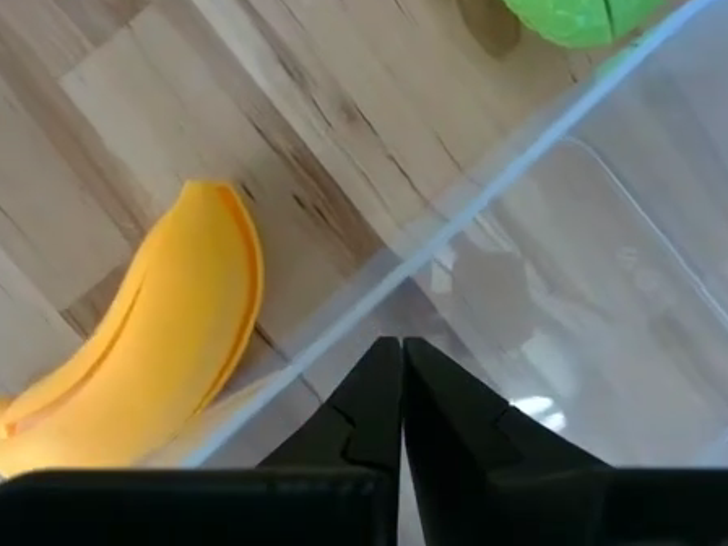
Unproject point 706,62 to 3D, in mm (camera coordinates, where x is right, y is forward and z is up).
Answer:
(101, 154, 62)

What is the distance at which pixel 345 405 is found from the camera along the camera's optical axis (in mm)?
73

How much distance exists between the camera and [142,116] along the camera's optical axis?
5.92 inches

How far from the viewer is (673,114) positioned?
155mm

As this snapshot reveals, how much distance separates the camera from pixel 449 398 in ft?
0.25

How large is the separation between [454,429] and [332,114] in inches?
4.32

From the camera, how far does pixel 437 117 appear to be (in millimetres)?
153

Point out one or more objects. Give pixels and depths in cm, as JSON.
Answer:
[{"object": "yellow toy banana", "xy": [147, 351], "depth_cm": 13.1}]

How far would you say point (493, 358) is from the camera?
0.534 ft

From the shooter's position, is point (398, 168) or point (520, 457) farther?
point (398, 168)

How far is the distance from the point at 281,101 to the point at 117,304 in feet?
0.24

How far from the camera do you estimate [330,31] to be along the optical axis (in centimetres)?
15.0

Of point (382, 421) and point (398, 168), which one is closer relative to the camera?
point (382, 421)

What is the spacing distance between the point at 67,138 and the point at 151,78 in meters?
0.03

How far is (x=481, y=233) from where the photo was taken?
158 mm

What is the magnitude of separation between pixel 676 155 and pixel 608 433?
8.8 cm

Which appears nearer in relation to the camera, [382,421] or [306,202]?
[382,421]

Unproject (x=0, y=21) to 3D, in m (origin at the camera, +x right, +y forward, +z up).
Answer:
(-0.101, 0.144, 0.070)
